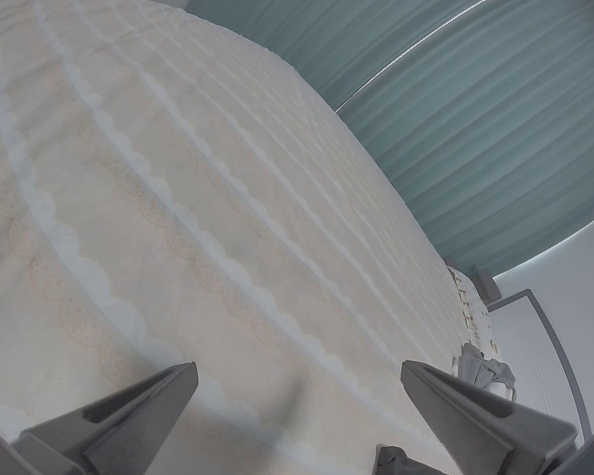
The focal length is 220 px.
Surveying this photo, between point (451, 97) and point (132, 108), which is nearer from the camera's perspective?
point (132, 108)

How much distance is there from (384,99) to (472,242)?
117.9 centimetres

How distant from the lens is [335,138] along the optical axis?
2.191 ft

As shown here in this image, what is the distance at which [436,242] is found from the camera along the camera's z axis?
59.01 inches

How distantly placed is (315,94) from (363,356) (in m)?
1.097

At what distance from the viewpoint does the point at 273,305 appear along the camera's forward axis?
6.59 inches

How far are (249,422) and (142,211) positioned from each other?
15.0cm

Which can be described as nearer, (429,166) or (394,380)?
(394,380)

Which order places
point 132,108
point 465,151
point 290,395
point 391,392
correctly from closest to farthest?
point 290,395
point 132,108
point 391,392
point 465,151

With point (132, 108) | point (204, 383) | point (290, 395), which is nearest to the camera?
point (204, 383)

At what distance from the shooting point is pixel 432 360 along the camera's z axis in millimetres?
348

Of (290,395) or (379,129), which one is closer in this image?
(290,395)

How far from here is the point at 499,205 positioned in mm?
1210

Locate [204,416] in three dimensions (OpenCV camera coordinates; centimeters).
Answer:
(-5.0, 9.5, 9.1)

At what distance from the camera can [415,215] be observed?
1.475m

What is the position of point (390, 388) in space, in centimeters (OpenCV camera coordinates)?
(11.2, 17.5, 21.4)

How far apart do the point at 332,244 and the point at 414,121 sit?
138.5 cm

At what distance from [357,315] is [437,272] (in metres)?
0.803

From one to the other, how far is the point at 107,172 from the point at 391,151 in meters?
1.537

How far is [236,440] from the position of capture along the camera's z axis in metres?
0.093

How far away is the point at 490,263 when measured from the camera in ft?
4.577

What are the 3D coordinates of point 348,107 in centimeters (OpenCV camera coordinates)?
(33.2, -85.0, 133.4)

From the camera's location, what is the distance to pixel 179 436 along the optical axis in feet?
0.252
